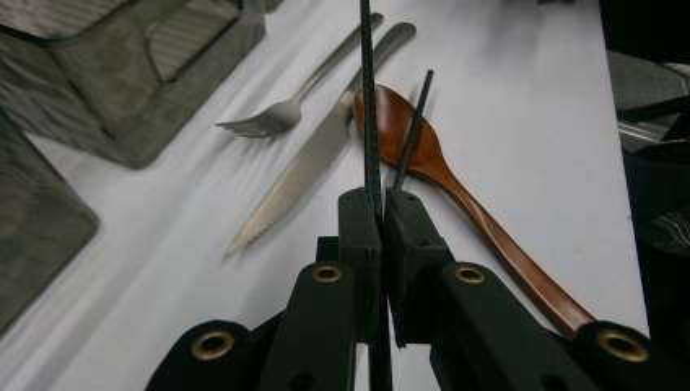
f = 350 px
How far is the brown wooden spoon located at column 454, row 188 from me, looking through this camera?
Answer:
7.4 in.
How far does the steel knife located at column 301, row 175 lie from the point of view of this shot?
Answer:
7.7 in.
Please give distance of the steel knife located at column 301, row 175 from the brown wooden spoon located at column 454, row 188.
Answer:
3.3 in.
